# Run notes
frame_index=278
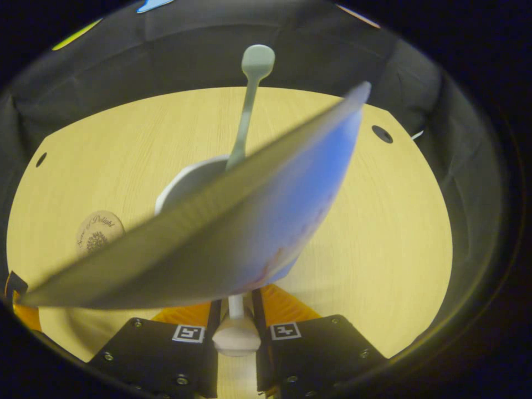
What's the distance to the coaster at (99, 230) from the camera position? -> 5.3 in
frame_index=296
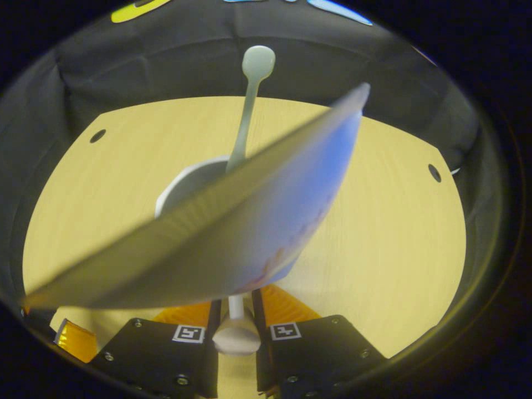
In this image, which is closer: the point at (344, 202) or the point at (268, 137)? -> the point at (344, 202)
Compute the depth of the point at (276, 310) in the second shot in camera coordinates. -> 3.6 in
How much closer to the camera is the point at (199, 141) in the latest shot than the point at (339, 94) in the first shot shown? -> 5.4 in
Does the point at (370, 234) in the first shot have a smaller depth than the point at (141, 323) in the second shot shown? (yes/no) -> no
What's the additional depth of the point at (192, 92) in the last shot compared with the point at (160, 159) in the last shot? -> 6.6 in
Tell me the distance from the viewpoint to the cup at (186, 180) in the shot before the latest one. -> 3.6 in
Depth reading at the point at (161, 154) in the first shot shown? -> 7.7 in
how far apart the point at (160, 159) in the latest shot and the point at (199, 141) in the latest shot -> 2.7 in
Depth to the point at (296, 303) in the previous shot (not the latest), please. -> 3.9 in
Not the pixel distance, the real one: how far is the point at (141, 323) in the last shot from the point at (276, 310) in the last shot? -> 3.2 in
